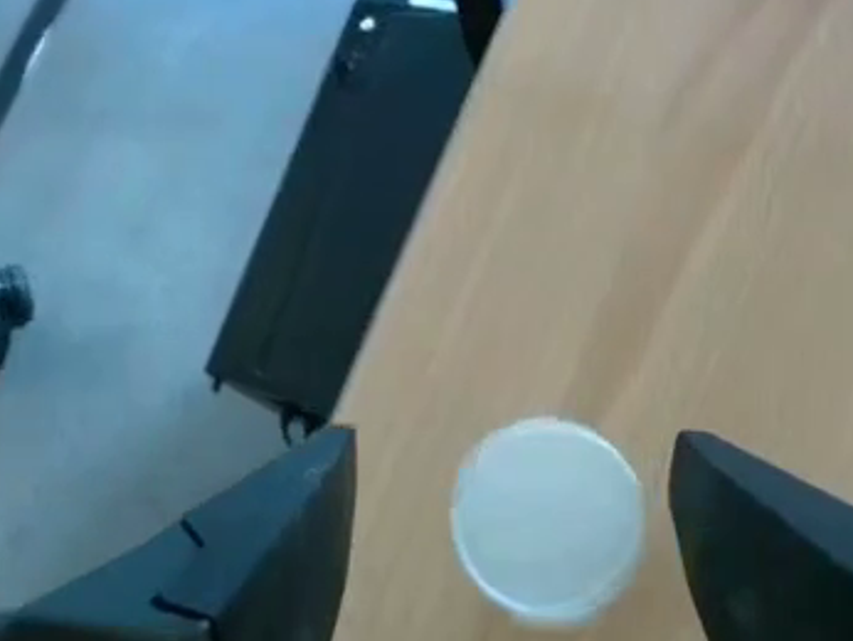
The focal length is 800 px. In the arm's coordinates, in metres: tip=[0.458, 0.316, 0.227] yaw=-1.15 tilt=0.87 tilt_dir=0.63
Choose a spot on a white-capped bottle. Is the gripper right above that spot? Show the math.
White-capped bottle: pixel (548, 521)
Going straight down, the gripper lands at: (520, 469)
Gap right in the picture ~ 0.003 m
Gap up in the picture ~ -0.007 m
Picture right, in the arm's axes = (cos(yaw), sin(yaw)) = (cos(-1.15), sin(-1.15)) = (0.408, -0.913)
Picture up, in the arm's axes = (-sin(yaw), cos(yaw)) = (0.913, 0.408)
Move = gap right * picture right + gap up * picture up = 0.003 * (0.408, -0.913) + (-0.007) * (0.913, 0.408) = (-0.005, -0.006) m
Target = tip + move = (0.458, 0.316) + (-0.005, -0.006) = (0.453, 0.310) m
Distance to move = sqrt((-0.005)**2 + (-0.006)**2) = 0.008 m
Lined up (within 0.02 m)? 0.008 < 0.02, so yes
